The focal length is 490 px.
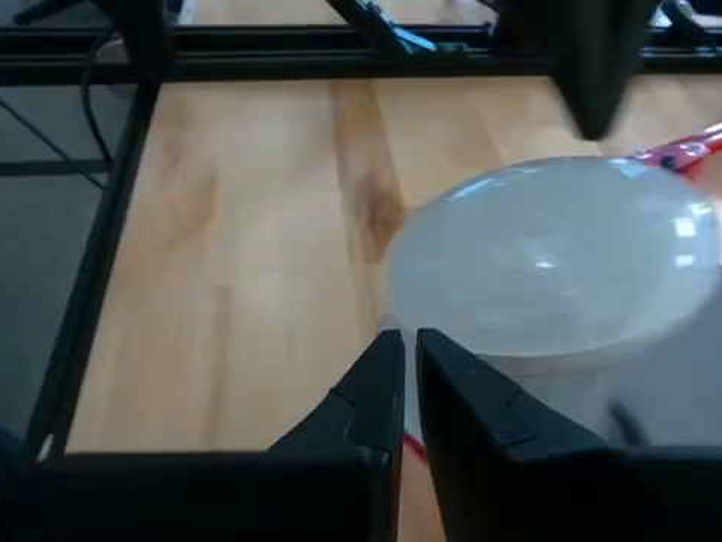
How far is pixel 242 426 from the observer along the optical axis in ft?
0.853

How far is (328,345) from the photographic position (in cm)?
29.2

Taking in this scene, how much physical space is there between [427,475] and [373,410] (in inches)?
7.83

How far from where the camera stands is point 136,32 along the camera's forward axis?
426 millimetres

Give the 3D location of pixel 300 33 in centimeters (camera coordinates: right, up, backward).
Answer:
(-6.0, 23.3, -48.4)

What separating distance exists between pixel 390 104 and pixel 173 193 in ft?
0.696

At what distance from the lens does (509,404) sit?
0.071 meters

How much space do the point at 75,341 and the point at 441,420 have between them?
0.890 feet

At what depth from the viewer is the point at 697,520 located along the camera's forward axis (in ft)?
0.119

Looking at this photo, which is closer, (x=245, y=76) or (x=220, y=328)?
(x=220, y=328)

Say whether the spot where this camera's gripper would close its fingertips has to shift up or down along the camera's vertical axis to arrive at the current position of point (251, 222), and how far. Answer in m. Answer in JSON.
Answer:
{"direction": "up", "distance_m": 0.054}

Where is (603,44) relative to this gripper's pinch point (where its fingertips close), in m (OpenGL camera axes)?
(0.074, 0.102, -0.067)

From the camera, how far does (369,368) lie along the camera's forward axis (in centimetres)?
8.5

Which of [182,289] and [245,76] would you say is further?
[245,76]

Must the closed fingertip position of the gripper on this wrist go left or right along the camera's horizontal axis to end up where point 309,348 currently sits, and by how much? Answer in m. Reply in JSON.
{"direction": "left", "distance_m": 0.045}

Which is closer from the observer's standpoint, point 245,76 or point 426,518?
point 426,518

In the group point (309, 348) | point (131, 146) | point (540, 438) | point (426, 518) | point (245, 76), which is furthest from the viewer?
point (245, 76)

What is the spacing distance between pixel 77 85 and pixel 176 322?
289 mm

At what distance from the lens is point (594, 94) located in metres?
0.178

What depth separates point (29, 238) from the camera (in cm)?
119.8

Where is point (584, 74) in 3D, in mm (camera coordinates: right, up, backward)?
(83, 73, -178)

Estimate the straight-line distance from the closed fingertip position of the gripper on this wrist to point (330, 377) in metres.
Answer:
0.178

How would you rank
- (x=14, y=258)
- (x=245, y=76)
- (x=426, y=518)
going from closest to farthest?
(x=426, y=518)
(x=245, y=76)
(x=14, y=258)

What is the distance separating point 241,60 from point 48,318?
28.0cm

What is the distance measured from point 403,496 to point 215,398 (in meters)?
0.112

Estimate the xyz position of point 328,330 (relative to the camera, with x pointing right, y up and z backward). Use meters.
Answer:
(-0.019, -0.036, -0.299)

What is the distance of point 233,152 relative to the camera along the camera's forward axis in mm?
405
